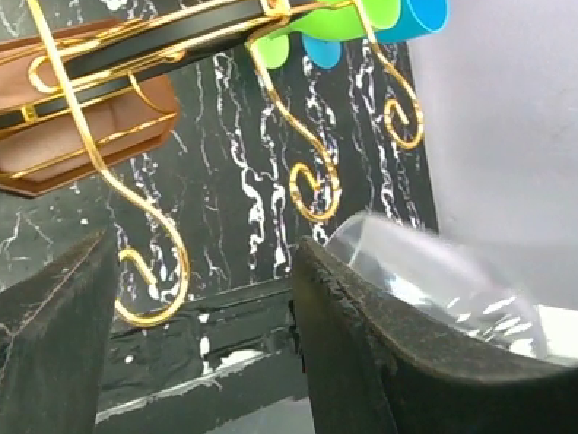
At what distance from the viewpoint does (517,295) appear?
0.241m

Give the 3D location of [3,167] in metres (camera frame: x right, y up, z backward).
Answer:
(-0.239, 0.041, -0.451)

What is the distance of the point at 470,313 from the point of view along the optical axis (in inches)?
9.20

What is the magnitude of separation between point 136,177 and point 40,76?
1.045 ft

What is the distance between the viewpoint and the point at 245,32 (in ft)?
0.995

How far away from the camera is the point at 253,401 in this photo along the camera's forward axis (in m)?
0.646

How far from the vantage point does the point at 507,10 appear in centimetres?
85.1

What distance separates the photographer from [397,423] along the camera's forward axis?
0.069 metres

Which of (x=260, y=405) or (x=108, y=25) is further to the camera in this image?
(x=260, y=405)

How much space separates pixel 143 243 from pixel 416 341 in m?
0.504

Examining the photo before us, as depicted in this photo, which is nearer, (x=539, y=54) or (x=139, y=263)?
(x=139, y=263)

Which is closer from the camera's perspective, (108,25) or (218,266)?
(108,25)

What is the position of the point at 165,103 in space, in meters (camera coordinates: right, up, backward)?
(-0.127, 0.117, -0.571)

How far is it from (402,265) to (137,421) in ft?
1.282

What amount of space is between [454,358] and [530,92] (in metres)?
0.855

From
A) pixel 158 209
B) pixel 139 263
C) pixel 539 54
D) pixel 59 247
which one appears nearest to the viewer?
pixel 59 247

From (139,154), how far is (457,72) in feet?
1.857

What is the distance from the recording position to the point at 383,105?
2.841ft

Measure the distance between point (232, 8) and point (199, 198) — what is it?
0.349 meters

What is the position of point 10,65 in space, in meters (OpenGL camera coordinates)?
(-0.241, 0.131, -0.461)

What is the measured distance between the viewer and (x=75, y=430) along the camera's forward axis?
104 millimetres

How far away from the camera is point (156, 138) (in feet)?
1.877

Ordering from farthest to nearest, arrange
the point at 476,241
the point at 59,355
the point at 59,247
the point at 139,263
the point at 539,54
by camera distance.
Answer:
1. the point at 476,241
2. the point at 539,54
3. the point at 139,263
4. the point at 59,247
5. the point at 59,355
